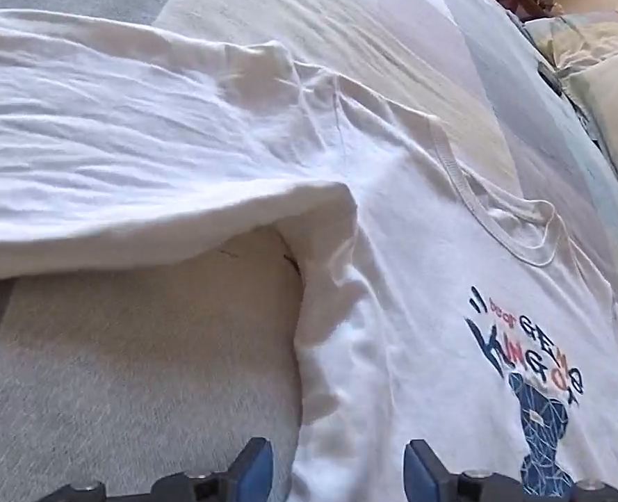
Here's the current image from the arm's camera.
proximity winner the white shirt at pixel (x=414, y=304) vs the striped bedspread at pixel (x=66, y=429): the striped bedspread
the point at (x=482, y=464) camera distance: 0.219 m
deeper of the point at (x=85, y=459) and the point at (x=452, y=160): the point at (x=452, y=160)
